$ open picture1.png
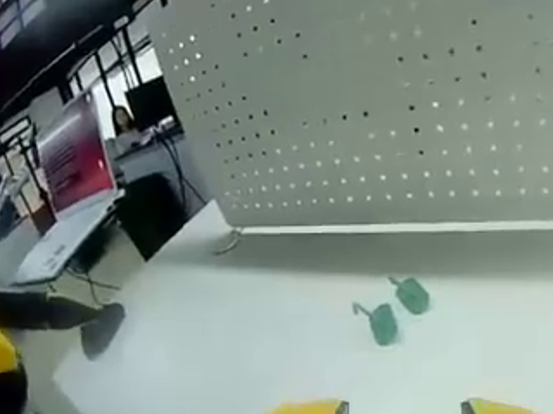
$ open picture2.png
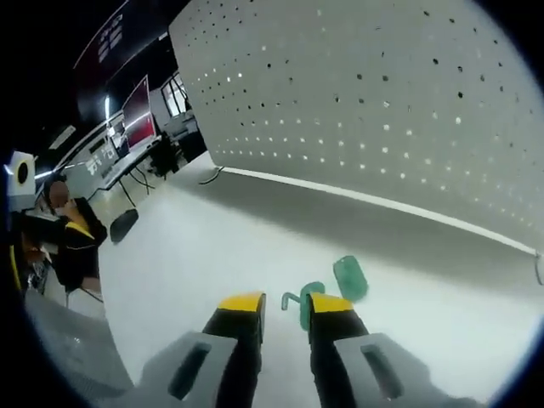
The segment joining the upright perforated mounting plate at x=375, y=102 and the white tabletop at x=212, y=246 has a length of 24.9 centimeters.
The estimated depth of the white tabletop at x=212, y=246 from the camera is 21.7 centimeters.
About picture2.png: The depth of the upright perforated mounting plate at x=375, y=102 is 13.4 centimeters.
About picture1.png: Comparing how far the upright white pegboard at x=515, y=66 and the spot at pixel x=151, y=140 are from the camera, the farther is the spot at pixel x=151, y=140.
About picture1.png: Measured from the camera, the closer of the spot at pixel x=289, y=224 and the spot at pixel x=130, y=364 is the spot at pixel x=130, y=364.
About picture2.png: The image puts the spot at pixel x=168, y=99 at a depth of 413.5 centimeters.
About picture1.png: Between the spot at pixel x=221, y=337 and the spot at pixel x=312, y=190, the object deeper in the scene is the spot at pixel x=312, y=190.
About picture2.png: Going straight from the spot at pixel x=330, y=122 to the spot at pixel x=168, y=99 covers 644.3 centimeters.
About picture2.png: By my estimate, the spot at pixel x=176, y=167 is 69.7 centimeters from the camera.
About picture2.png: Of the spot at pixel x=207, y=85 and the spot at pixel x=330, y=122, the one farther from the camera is the spot at pixel x=207, y=85.
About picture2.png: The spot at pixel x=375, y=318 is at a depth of 11.6 centimeters.
